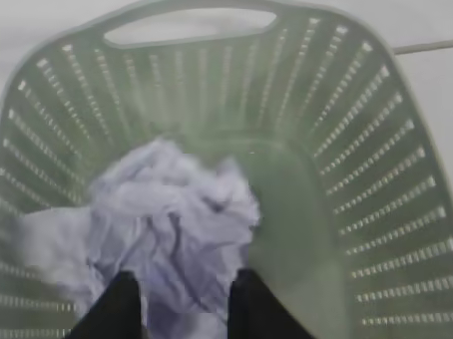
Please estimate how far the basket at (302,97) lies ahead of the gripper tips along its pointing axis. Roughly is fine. 5 inches more.
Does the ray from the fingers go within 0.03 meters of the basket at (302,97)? no
